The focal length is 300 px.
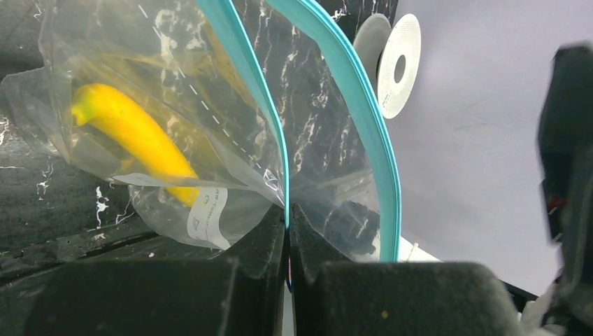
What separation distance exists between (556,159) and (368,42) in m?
0.47

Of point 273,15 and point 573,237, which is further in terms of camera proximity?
point 273,15

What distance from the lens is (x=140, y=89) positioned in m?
0.29

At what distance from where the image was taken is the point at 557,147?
19.1 cm

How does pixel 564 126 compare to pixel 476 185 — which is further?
pixel 476 185

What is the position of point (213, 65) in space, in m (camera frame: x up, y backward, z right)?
(0.119, -0.339, -0.087)

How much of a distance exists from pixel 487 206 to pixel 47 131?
30.02 inches

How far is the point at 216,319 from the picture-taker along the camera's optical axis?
0.104 ft

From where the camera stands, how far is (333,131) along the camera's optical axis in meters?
0.60

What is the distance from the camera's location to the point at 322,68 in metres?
0.51

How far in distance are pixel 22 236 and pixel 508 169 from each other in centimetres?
77.8

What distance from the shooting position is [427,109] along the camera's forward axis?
702 mm

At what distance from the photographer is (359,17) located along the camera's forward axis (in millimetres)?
551

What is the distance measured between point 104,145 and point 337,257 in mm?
245

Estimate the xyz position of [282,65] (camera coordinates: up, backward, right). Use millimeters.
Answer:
(154, -440, -13)

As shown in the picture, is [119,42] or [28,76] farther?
[119,42]

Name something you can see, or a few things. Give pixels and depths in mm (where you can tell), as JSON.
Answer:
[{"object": "banana", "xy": [133, 136], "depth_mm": 244}, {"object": "white label", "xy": [206, 218]}]

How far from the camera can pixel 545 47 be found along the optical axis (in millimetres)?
558
